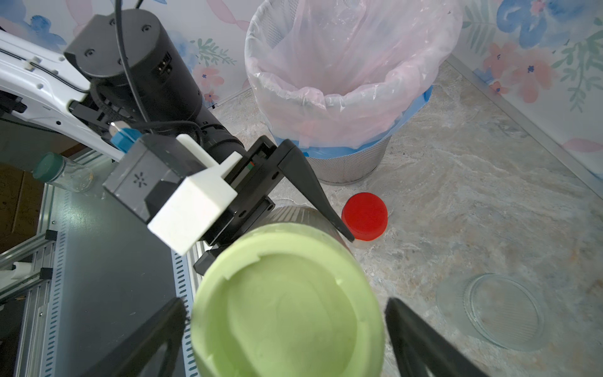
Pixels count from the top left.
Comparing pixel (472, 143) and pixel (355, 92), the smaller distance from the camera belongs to pixel (355, 92).
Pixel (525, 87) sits 44.7 cm from the camera.
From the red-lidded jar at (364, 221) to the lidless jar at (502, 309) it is 18.5 cm.
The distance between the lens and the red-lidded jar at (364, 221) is 33.2 cm.
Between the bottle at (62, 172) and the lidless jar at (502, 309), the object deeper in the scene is the bottle.
